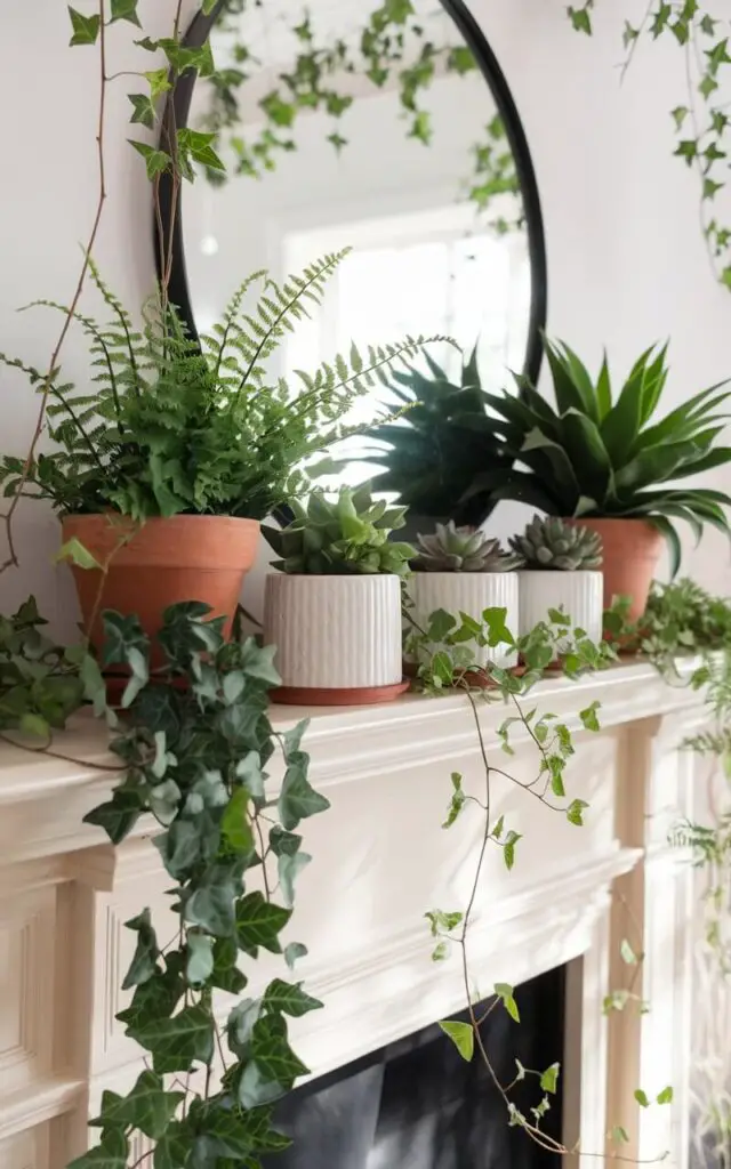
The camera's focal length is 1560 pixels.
Setting the ivy leaf at pixel column 141, row 1107 against the terracotta rim at pixel column 338, row 694, the bigger one is the terracotta rim.
A gripper closing on the white ceramic pot at pixel column 335, row 636 needs an opening of about 0.12 m.
Between the ivy leaf at pixel column 141, row 1107 and the small succulent at pixel column 340, row 537, the more distant from the lens is the small succulent.
The real width of the terracotta pot at pixel column 161, row 566 is roughly 0.14 m.
The 3D distance between the terracotta pot at pixel column 161, row 566 and the small succulent at pixel column 340, row 537 comes to 0.18 m.
